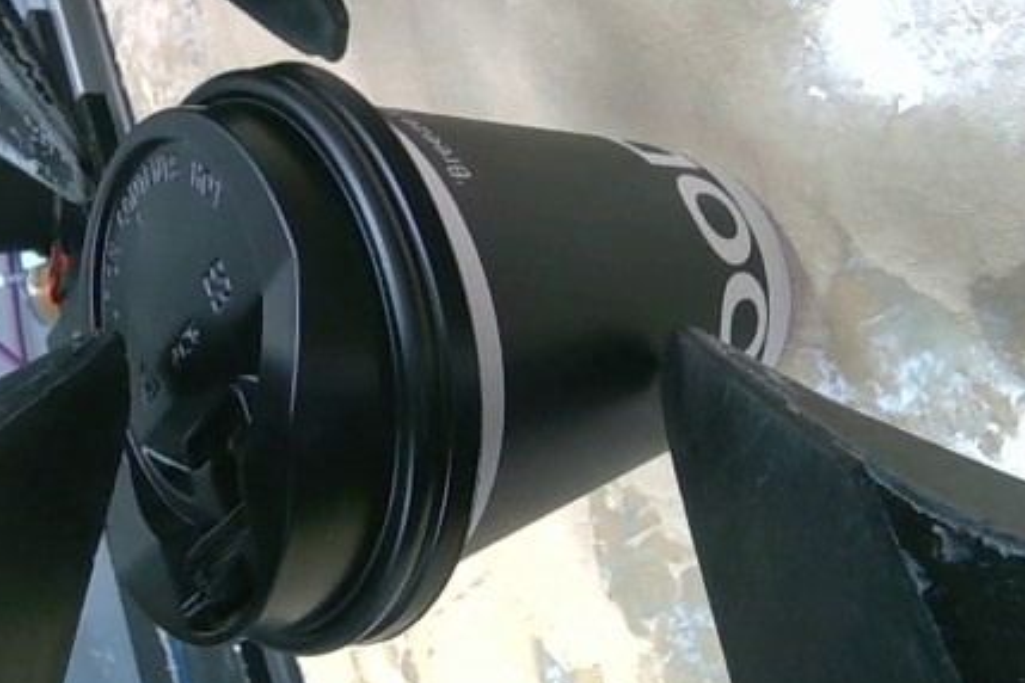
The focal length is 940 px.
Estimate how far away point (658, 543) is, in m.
0.220
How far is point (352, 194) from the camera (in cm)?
12.3
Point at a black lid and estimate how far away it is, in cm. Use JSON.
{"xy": [304, 440], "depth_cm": 11.3}
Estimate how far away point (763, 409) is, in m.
0.108
